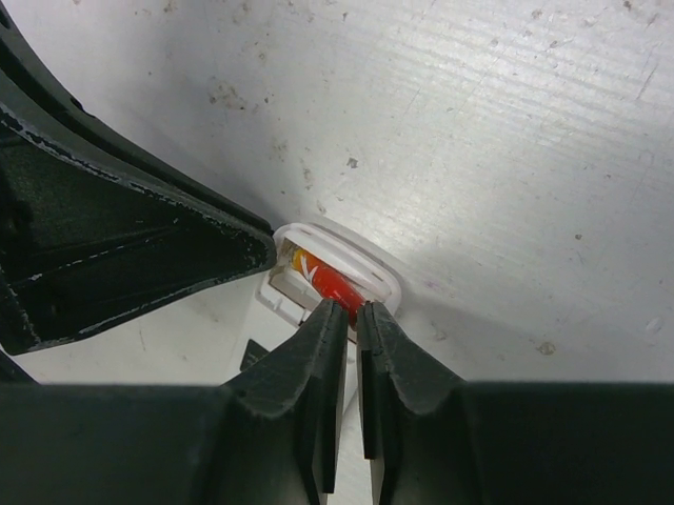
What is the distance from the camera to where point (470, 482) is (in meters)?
0.03

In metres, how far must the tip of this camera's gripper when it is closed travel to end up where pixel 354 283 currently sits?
0.02

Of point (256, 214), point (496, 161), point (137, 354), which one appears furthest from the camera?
point (137, 354)

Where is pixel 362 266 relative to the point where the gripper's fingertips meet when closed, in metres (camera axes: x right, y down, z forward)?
(0.005, -0.013, 0.022)

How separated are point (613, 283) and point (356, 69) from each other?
0.367 ft

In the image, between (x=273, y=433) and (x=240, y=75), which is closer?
(x=273, y=433)

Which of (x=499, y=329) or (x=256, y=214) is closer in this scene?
(x=499, y=329)

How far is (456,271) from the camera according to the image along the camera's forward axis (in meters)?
0.16

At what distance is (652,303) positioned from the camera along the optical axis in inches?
5.21

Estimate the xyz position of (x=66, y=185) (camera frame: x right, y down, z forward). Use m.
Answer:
(-0.079, -0.020, 0.138)

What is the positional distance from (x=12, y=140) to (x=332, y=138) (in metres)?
0.10

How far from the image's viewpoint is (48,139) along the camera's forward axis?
0.13 metres

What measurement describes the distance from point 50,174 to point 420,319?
129 millimetres

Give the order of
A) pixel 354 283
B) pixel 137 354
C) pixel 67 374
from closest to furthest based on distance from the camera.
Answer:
1. pixel 354 283
2. pixel 137 354
3. pixel 67 374

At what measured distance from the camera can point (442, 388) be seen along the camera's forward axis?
0.08 metres

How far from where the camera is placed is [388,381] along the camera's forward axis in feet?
0.27

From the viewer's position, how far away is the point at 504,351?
157mm

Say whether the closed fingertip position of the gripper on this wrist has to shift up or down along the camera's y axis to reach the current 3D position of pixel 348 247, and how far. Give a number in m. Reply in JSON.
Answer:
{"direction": "up", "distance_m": 0.020}

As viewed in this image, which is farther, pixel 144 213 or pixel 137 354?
pixel 137 354

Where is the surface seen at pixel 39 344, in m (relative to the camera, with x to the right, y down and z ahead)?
(-0.091, 0.028, 0.144)

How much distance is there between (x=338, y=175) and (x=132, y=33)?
4.85 inches

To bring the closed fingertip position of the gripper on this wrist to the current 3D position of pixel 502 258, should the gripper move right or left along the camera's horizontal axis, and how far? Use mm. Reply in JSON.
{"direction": "right", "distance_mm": 51}

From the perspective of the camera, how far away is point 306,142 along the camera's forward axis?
0.18 meters

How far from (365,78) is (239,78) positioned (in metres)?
0.06

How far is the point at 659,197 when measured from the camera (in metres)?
0.13

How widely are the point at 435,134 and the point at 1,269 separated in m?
0.14

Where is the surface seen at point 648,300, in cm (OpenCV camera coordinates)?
(9.4, 1.5, 13.3)
